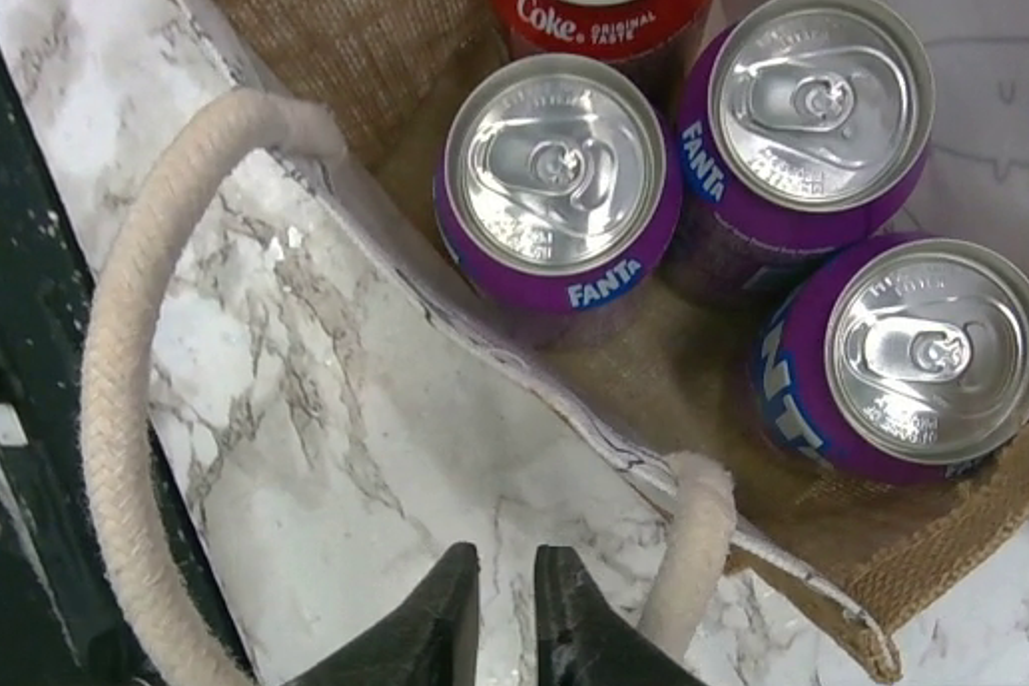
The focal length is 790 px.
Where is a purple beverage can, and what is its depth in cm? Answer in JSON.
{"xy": [561, 178], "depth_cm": 19.0}
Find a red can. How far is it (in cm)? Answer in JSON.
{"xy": [635, 24], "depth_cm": 19.5}
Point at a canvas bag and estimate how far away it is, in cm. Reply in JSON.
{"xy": [387, 50], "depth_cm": 22.8}
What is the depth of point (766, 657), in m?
0.31
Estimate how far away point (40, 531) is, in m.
0.32
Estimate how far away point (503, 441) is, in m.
0.31
